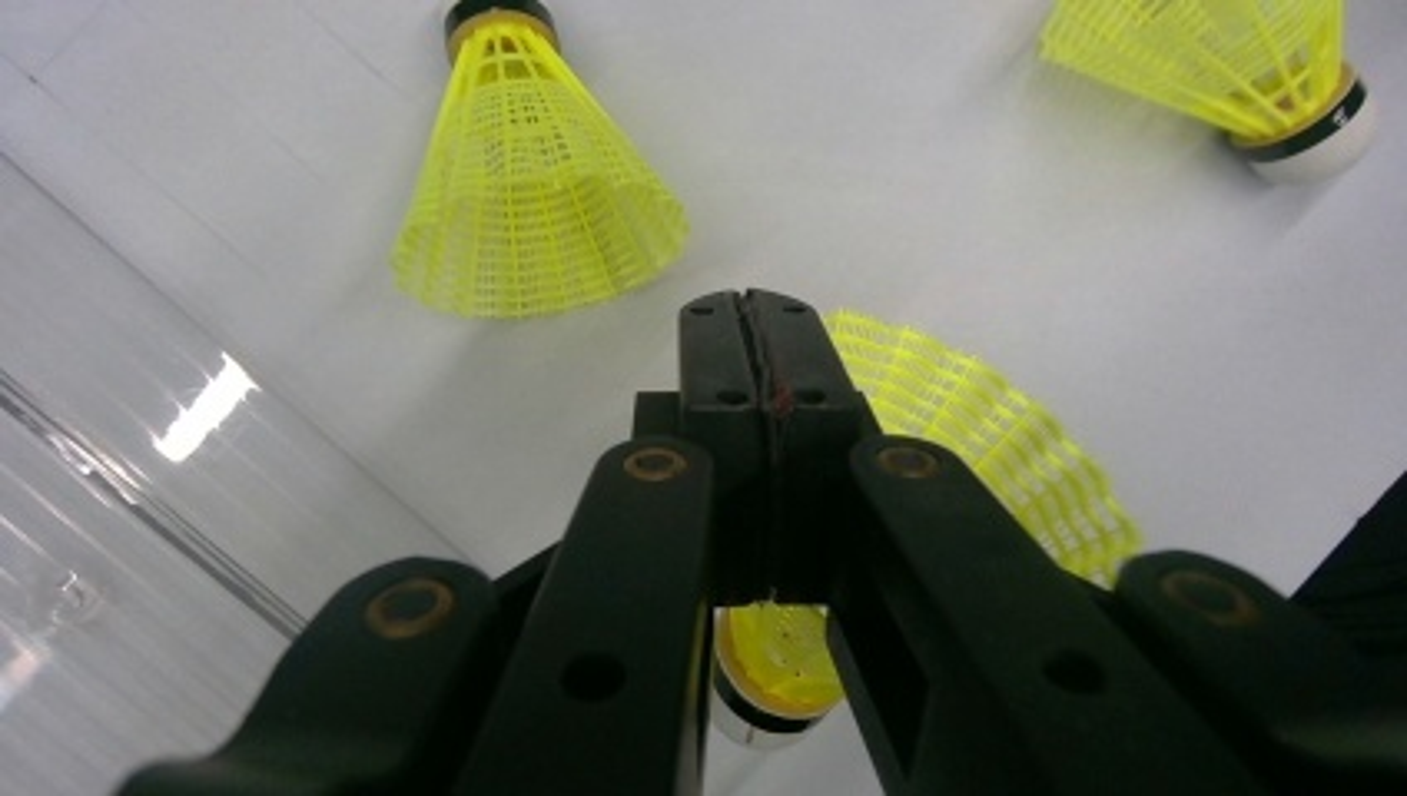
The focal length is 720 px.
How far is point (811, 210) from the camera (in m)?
0.193
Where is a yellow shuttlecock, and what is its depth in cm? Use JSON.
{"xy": [545, 227], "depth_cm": 18.8}
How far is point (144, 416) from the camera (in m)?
0.187
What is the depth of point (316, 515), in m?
0.190
